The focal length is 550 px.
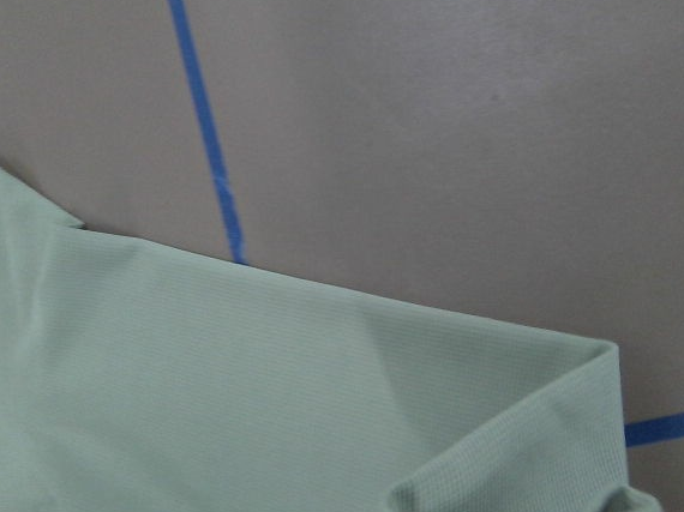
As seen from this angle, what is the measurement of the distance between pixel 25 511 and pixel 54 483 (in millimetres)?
23

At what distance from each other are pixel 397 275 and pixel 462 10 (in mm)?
136

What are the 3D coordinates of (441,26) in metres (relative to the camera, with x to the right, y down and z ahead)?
(0.050, -0.115, 0.279)

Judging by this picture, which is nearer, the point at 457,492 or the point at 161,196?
the point at 457,492

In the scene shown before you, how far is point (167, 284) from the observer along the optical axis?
0.33 m

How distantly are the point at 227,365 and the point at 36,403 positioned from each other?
0.14 metres

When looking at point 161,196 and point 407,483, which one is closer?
point 407,483

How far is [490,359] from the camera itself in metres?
0.26

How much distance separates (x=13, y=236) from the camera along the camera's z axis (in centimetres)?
36.0

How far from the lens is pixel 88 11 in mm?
357

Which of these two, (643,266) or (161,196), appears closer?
(643,266)

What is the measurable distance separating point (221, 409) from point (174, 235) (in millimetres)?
104

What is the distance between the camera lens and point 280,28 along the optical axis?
309 mm

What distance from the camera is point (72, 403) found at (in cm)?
34.3

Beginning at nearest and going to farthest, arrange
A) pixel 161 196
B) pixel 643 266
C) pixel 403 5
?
1. pixel 643 266
2. pixel 403 5
3. pixel 161 196

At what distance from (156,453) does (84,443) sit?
0.05m

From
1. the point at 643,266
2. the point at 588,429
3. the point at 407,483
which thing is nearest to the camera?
the point at 407,483

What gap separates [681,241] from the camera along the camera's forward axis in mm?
238

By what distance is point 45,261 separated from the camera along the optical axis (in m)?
0.36

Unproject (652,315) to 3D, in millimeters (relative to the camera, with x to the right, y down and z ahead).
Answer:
(135, 26, 241)

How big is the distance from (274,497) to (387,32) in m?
0.25

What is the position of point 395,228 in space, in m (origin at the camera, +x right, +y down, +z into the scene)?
(0.027, -0.014, 0.282)

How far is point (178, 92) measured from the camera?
330mm
